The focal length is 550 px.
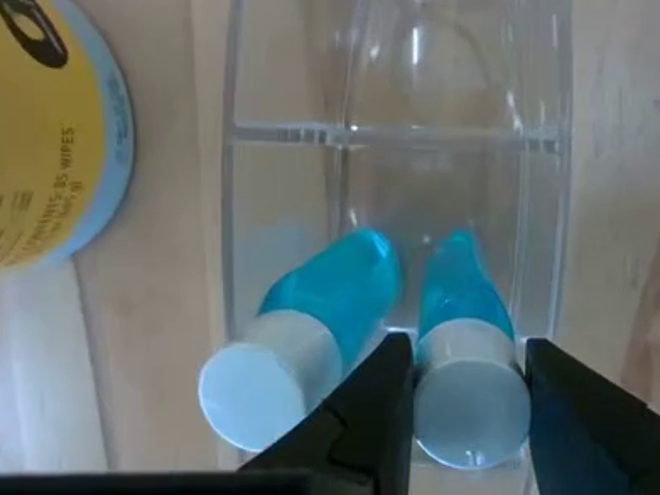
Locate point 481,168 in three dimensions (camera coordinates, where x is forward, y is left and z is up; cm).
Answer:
(16.7, -4.8, 2.5)

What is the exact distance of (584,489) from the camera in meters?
0.066

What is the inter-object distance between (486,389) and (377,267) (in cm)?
6.1

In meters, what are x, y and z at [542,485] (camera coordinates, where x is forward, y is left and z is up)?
(0.083, -0.034, -0.039)

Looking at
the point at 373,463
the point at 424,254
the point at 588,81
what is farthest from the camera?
the point at 424,254

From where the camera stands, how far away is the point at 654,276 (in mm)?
159

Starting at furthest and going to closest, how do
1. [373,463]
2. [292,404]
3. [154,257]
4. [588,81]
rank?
1. [154,257]
2. [588,81]
3. [292,404]
4. [373,463]

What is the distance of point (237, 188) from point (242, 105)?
0.089 feet

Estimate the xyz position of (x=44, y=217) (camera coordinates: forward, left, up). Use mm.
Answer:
(169, 80, 8)

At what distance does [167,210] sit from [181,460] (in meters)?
0.098

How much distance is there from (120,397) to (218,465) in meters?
0.046

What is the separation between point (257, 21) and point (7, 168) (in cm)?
8.2

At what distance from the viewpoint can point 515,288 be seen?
6.76 inches

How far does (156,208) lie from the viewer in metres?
0.201

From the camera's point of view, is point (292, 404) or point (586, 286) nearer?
point (292, 404)

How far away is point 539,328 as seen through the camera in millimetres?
172

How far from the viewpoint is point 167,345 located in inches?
8.34

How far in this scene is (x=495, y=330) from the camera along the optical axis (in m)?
0.099

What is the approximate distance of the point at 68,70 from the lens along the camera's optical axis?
0.165 m

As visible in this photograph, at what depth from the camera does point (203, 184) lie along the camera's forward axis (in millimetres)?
194

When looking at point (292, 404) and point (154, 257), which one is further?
point (154, 257)

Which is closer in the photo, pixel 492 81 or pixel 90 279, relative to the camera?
pixel 492 81
